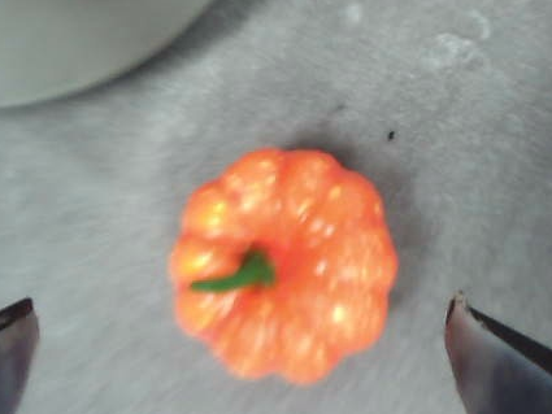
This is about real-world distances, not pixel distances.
The Euclidean distance from the point at (91, 331) to the point at (72, 25) measures 12.9 centimetres.
The distance from the camera to the point at (91, 331) is 24.8 centimetres.
The point at (72, 25) has a depth from the camera of 18.5 centimetres.
In terms of distance to the camera, between the point at (551, 370) and the point at (543, 219) the larger belongs to the point at (543, 219).
The point at (543, 219) and the point at (533, 278) sit about 2.4 centimetres from each other.
